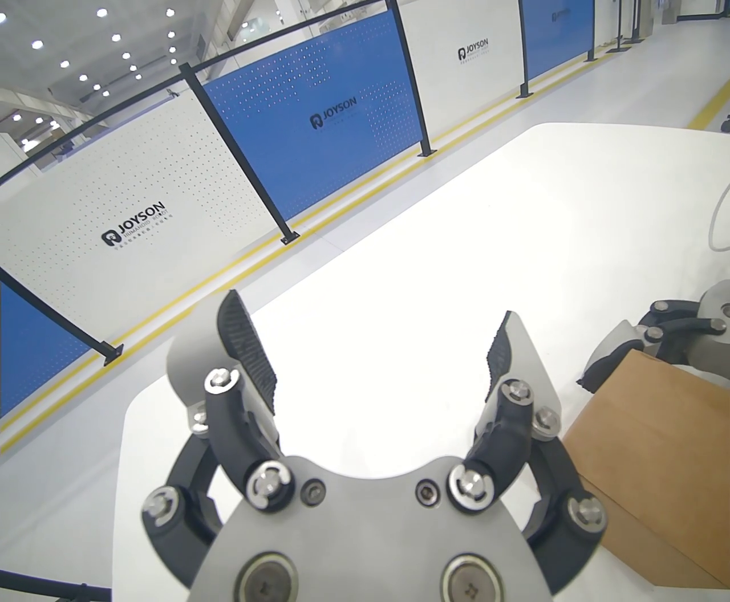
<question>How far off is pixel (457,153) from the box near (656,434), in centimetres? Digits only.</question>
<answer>251.8</answer>
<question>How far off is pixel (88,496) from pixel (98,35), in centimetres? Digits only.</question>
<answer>382.8</answer>
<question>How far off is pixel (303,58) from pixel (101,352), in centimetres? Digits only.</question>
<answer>233.6</answer>
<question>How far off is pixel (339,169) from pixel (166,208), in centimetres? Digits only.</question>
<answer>120.6</answer>
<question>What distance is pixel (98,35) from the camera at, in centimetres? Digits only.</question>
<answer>221.9</answer>
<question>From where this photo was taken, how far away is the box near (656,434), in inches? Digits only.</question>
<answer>4.7</answer>
